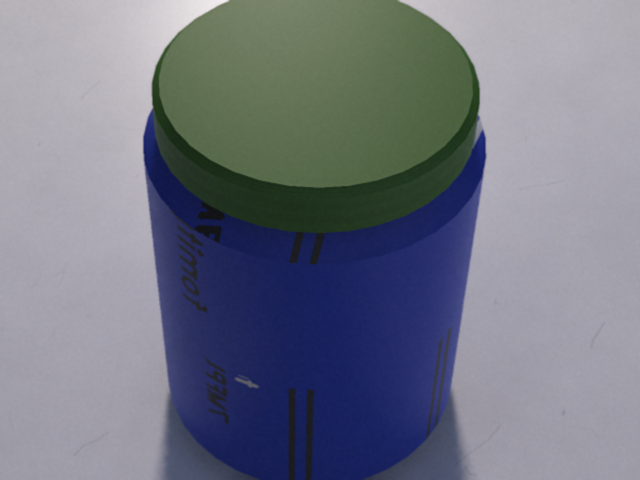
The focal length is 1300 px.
Question: I want to know how far pixel column 168, row 322 is from pixel column 632, row 234. Measure in mm. Number only.
Answer: 181

Question: For this image, is the camera closer to pixel column 469, row 359 or not, when compared with the jar near column 312, row 229? Return a boolean.
Answer: false

Question: How far does the camera sit from pixel column 168, row 322 in mm? Number only.
Answer: 361

